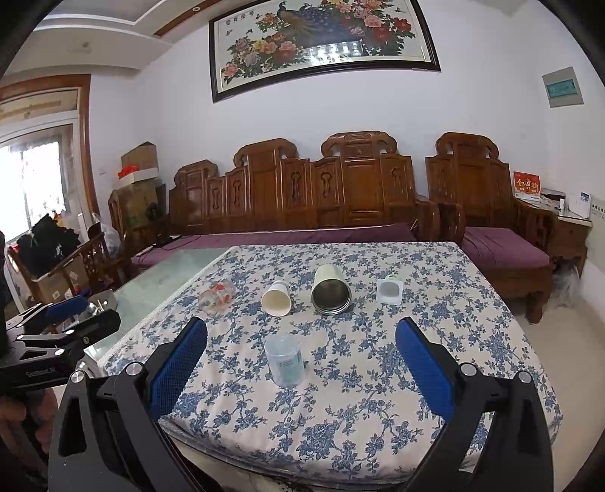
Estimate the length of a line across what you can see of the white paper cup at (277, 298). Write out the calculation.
Real span ≈ 6.6 cm
Edge pixels: (261, 298), (290, 298)
Span in pixels = 290 - 261 = 29 px
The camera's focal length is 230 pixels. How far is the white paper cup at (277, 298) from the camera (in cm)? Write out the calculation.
Distance from the camera = focal length · real span / span in pixels = 230 · 6.6 / 29 = 52.3 cm
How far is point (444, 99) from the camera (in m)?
1.130
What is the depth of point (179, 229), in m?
1.975
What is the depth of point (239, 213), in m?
1.776
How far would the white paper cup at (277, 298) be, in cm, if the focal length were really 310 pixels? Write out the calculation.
Distance from the camera = focal length · real span / span in pixels = 310 · 6.6 / 29 = 70.6 cm
